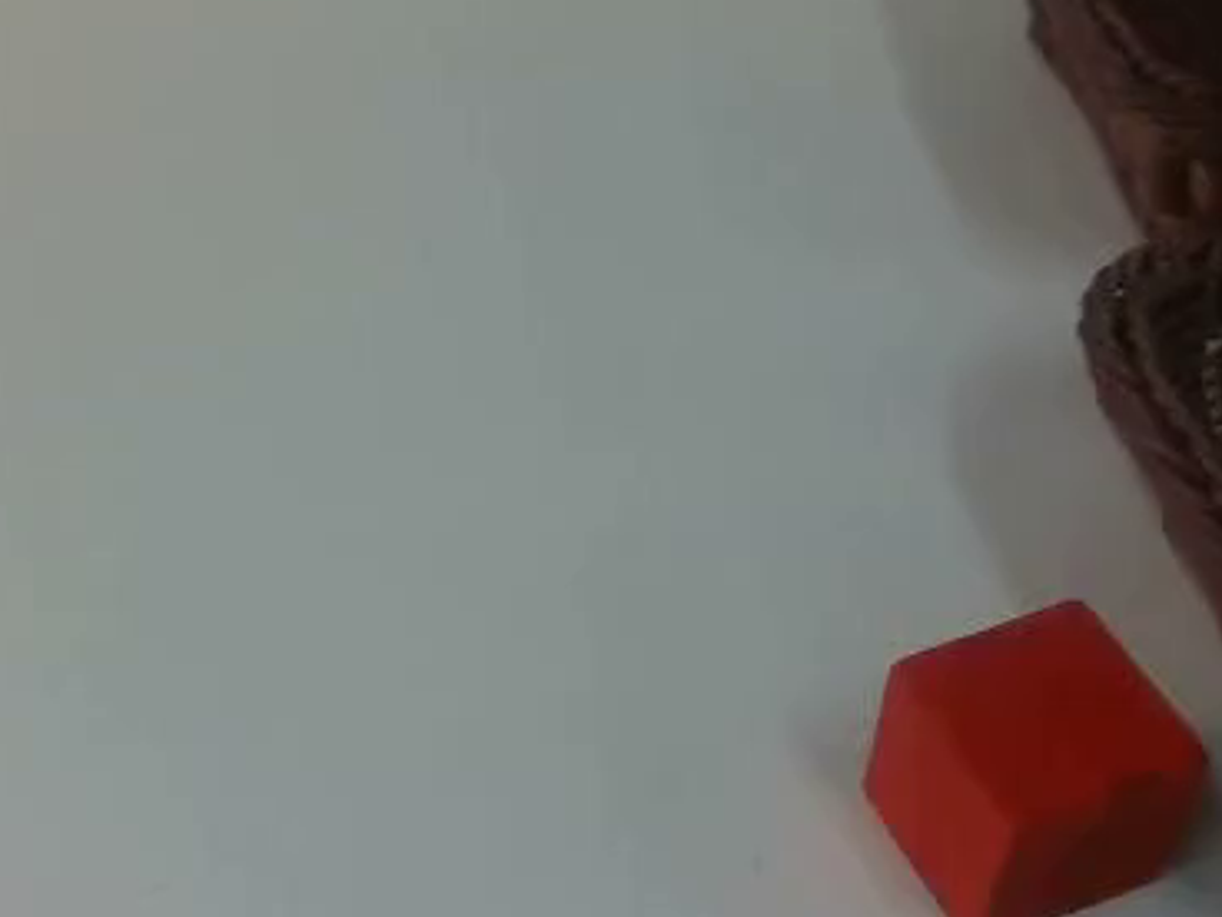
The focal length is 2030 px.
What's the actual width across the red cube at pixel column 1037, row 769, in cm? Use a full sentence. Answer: The red cube at pixel column 1037, row 769 measures 7.0 cm across.
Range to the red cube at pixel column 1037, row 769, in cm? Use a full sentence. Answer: The red cube at pixel column 1037, row 769 is at a depth of 42.8 cm.
